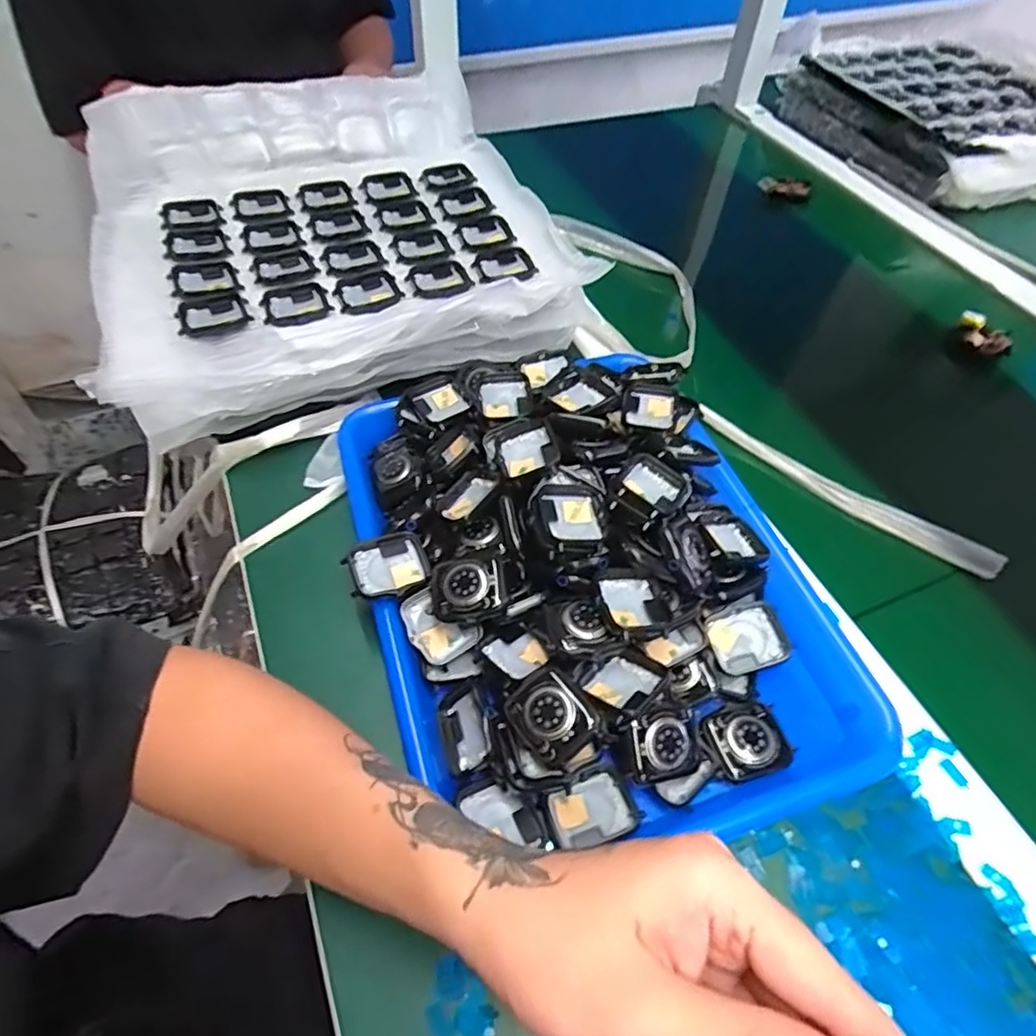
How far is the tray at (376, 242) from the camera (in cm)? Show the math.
Edge pixels: (90, 262), (608, 265)
True size: about 44.7 cm
Size in the image = sqrt((608 - 90)^2 + (265 - 262)^2) = 518 px
Focal length: about 610 px
Depth = focal length * true size / size in the image = 610 * 44.7 / 518 = 52.6 cm
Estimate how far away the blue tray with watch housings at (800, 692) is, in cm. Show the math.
Edge pixels: (370, 613), (889, 700)
True size: about 31.8 cm
Size in the image = sqrt((889 - 370)^2 + (700 - 613)^2) = 526 px
Depth = focal length * true size / size in the image = 610 * 31.8 / 526 = 36.9 cm
